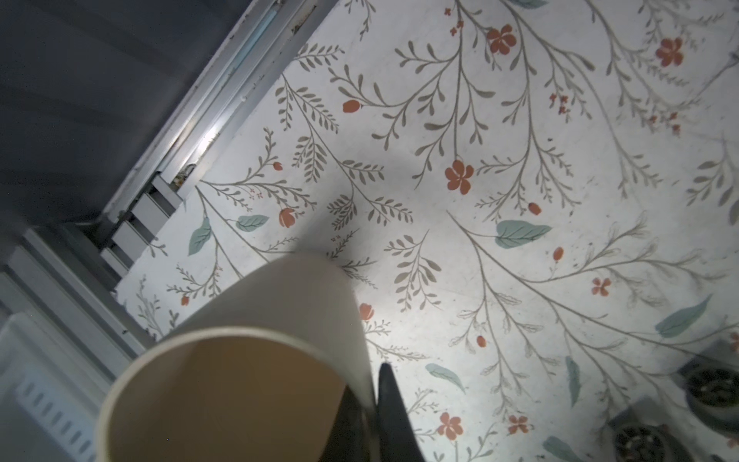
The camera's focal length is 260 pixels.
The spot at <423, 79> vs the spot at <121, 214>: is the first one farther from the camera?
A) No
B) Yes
A
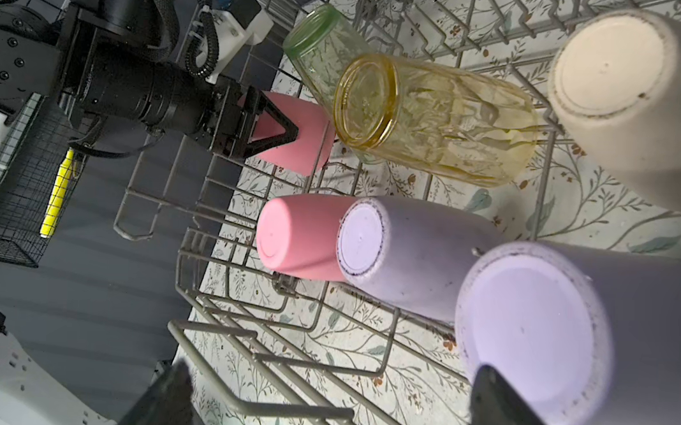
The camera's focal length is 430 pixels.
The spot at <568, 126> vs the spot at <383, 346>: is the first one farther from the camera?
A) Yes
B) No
B
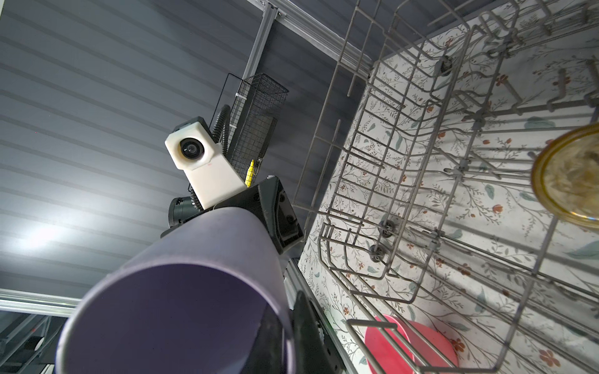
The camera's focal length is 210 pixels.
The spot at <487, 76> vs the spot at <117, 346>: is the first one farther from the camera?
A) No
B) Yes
B
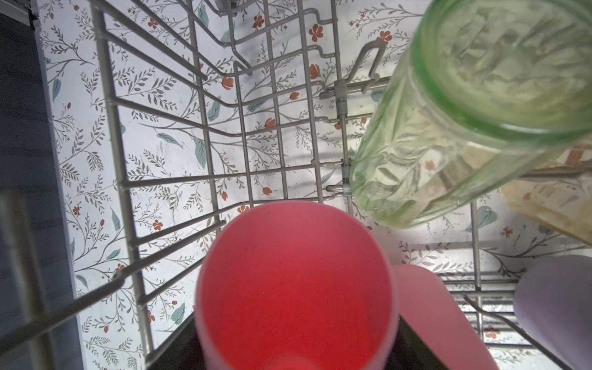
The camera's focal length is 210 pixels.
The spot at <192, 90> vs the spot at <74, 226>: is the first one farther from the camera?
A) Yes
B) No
B
